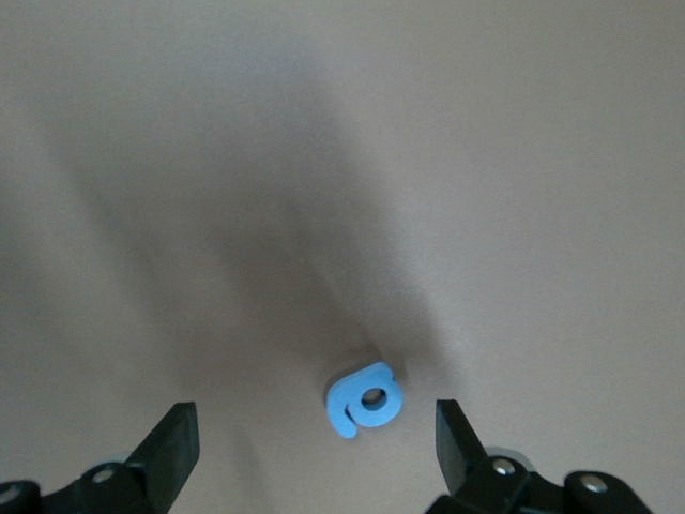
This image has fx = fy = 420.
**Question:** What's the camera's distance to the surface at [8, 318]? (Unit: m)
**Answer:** Approx. 0.173 m

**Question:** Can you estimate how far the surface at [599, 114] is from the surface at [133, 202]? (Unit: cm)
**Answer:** Approx. 20.7 cm

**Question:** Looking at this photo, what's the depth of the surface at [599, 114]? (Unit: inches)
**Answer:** Approx. 7.2 in

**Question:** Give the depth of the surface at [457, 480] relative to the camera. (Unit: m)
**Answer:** Approx. 0.120 m

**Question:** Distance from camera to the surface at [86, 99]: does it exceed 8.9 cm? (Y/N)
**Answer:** Y

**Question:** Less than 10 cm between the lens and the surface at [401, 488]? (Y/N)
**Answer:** N

